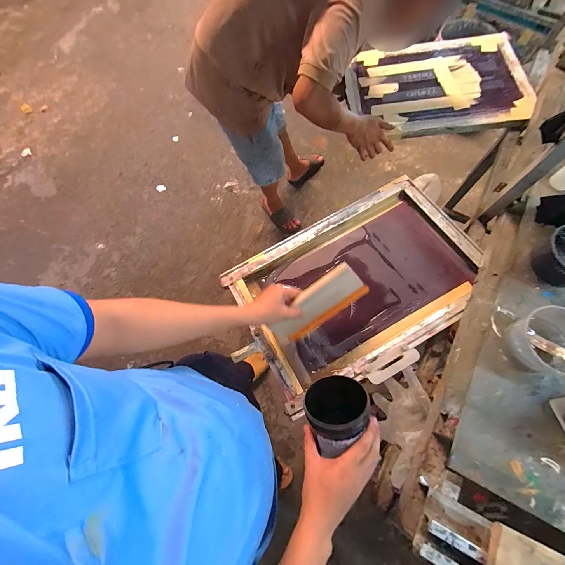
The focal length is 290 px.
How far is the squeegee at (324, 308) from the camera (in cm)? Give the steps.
Opposite edges: (272, 334), (357, 276)
Physical size ~ 22.5 cm
Apparent size = sqrt((357 - 272)**2 + (334 - 276)**2) = 103 px
Distance = focal length * physical size / apparent size = 290 * 22.5 / 103 = 63.3 cm
